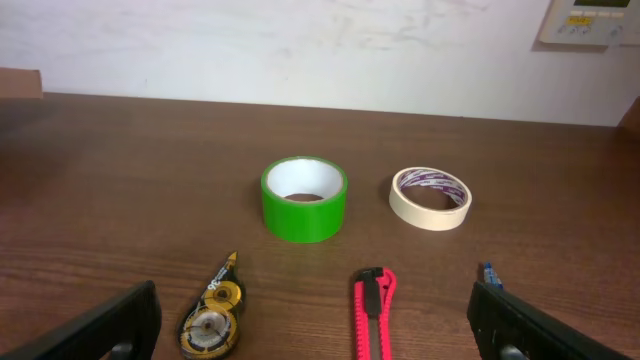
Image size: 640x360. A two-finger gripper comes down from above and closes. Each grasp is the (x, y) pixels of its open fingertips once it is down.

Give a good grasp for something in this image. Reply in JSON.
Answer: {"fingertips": [[442, 206], [466, 239]]}

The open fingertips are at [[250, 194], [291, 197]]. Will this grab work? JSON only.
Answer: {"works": true}

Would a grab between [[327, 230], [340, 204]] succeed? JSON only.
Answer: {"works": false, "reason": "finger_hits_object"}

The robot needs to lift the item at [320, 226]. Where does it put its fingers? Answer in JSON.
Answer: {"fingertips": [[315, 198], [356, 193]]}

